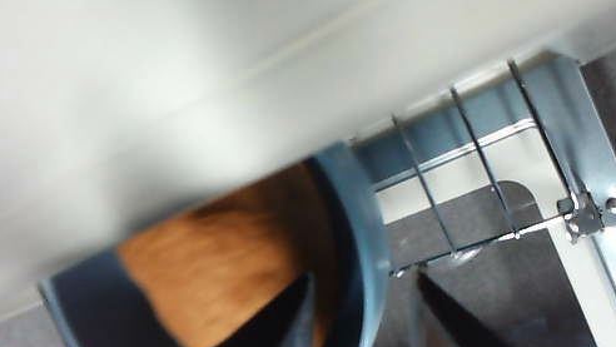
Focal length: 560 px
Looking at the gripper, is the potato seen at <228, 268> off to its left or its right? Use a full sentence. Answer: To reach the potato seen at <228, 268>, the hand has to go left.
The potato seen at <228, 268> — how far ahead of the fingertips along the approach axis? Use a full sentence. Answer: For the fingertips to be even with the potato seen at <228, 268>, the arm must advance 24 mm.
